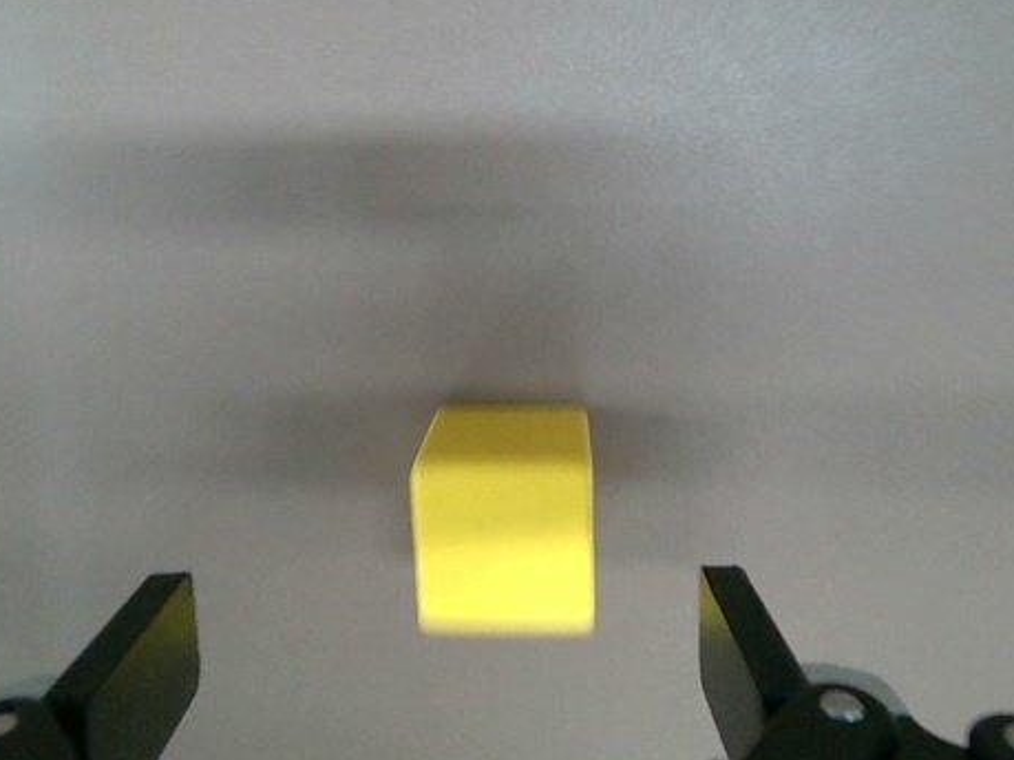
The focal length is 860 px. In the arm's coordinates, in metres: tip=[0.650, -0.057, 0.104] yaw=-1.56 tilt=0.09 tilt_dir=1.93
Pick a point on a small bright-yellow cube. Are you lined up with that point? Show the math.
Small bright-yellow cube: at (504, 518)
Going straight down, the gripper lands at: (486, 446)
Error right in the picture ~ 0.005 m
Error up in the picture ~ -0.017 m
Picture right, in the arm's axes = (cos(yaw), sin(yaw)) = (cos(-1.56), sin(-1.56)) = (0.011, -1.000)
Picture up, in the arm's axes = (-sin(yaw), cos(yaw)) = (1.000, 0.011)
Move = error right * picture right + error up * picture up = 0.005 * (0.011, -1.000) + (-0.017) * (1.000, 0.011) = (-0.017, -0.005) m
Goal = tip + move = (0.650, -0.057) + (-0.017, -0.005) = (0.633, -0.062) m
Distance to move = sqrt((-0.017)**2 + (-0.005)**2) = 0.018 m
Lined up (within 0.02 m)? 0.018 < 0.02, so yes
